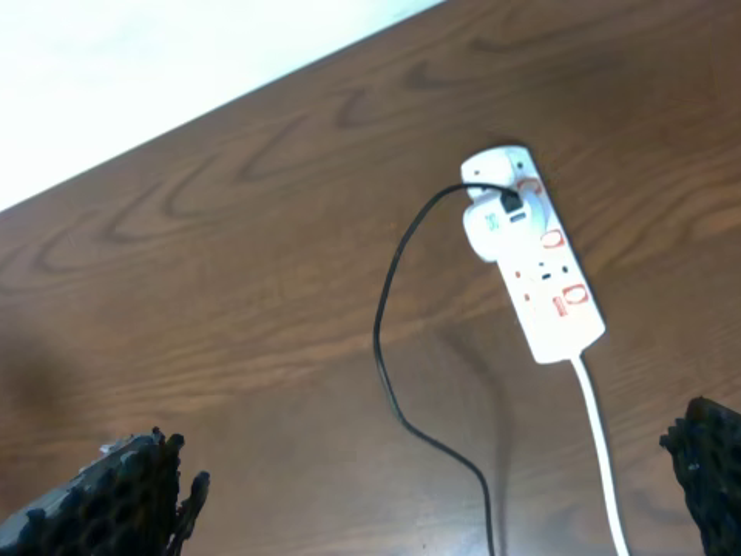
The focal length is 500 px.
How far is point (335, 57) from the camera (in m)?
0.591
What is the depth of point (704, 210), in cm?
44.8
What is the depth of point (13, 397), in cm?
60.9
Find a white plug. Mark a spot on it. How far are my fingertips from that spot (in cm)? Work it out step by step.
Where the fingertips would meet: pixel (406, 459), depth ≈ 9.5 cm
White plug: pixel (516, 233), depth ≈ 43.6 cm
Forward = object depth − fingertip depth = 43.6 − 9.5 = 34.1 cm
Right of the fingertips ≈ 9.4 cm
Down from the fingertips ≈ -7.1 cm
Straight-line distance = √(forward² + right² + down²) = √(34.1² + 9.4² + (-7.1)²) = 36.1 cm
